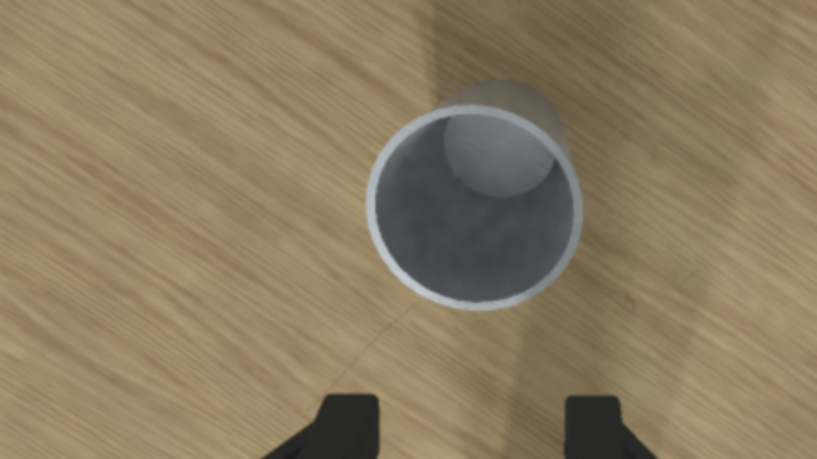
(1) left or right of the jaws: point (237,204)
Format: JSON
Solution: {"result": "left"}
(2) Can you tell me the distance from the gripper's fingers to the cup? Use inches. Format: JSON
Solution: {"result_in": 12.4}
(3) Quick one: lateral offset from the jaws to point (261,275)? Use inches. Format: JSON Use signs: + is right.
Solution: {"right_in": -4.4}
